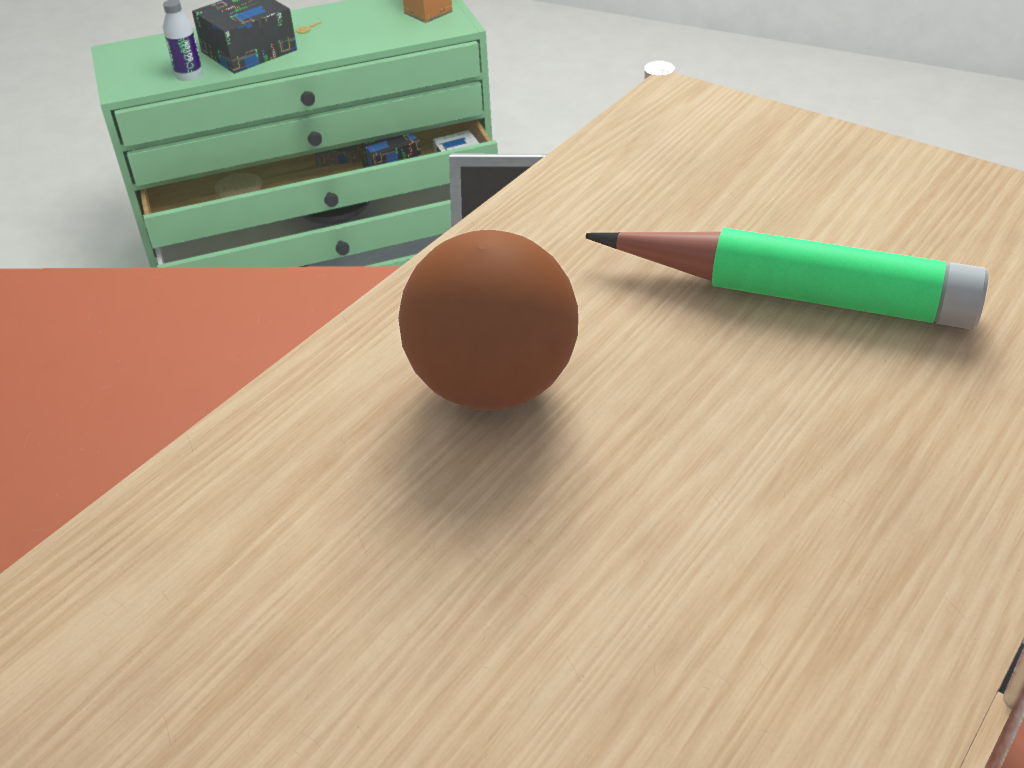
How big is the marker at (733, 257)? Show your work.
Actual size ≈ 10.5 cm
Endpoints: (586, 233), (984, 299)
Size in pixels = √((984 − 586)² + (299 − 233)²) = 403 px
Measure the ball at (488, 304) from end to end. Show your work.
Actual size ≈ 4.1 cm
Endpoints: (488, 230), (488, 409)
Size in pixels = 409 − 230 = 179 px
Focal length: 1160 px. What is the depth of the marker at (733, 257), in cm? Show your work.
Distance from the camera = focal length × actual size ÷ size in pixels = 1160 × 10.5 ÷ 403 = 30.2 cm
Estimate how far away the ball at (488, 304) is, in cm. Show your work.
Distance from the camera = focal length × actual size ÷ size in pixels = 1160 × 4.1 ÷ 179 = 26.6 cm
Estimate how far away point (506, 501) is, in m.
0.26
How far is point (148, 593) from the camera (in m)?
0.25
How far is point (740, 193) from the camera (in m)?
0.35
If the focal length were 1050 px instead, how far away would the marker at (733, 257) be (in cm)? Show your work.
Distance from the camera = focal length × actual size ÷ size in pixels = 1050 × 10.5 ÷ 403 = 27.4 cm
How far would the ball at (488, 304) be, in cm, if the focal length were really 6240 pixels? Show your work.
Distance from the camera = focal length × actual size ÷ size in pixels = 6240 × 4.1 ÷ 179 = 142.9 cm
